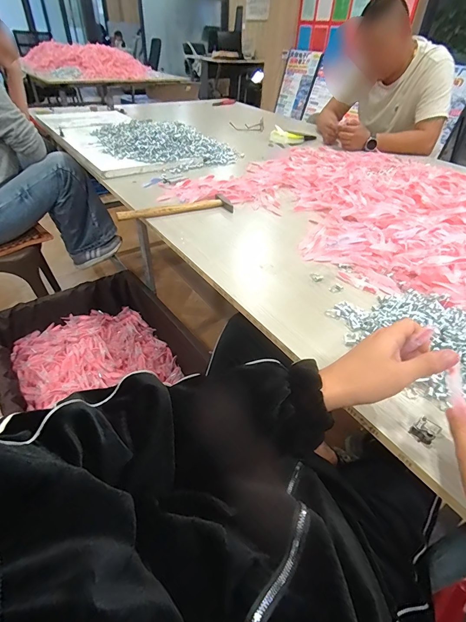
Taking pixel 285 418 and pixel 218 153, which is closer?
pixel 285 418

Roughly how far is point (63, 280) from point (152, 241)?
587mm

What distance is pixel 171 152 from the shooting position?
3.372 feet

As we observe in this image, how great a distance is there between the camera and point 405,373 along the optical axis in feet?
1.067

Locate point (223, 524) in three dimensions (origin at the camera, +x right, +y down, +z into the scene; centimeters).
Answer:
(-0.9, 19.5, 30.2)

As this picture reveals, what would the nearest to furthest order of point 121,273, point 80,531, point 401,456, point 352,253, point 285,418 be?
point 80,531 → point 285,418 → point 401,456 → point 352,253 → point 121,273

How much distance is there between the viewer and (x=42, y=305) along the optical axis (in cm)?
104.4

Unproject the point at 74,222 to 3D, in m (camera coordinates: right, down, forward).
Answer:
(-0.622, -0.347, 1.296)

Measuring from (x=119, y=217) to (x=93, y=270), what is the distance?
3.395 feet

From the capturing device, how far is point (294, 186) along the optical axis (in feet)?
3.062

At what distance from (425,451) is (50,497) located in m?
0.361

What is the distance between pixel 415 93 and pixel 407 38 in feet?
0.621

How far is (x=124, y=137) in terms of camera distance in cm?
108.1

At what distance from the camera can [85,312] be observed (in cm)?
114.9

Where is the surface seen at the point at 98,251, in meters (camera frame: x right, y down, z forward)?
(-0.577, -0.254, 1.412)

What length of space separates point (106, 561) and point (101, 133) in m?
1.279

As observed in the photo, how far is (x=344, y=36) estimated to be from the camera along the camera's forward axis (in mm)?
1470

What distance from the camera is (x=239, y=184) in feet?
2.932

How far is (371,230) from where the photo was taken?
2.269ft

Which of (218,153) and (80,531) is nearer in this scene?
(80,531)

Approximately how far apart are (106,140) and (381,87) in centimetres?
116.1

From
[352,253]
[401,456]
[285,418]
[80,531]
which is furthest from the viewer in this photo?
[352,253]

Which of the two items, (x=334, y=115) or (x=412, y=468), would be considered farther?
(x=334, y=115)
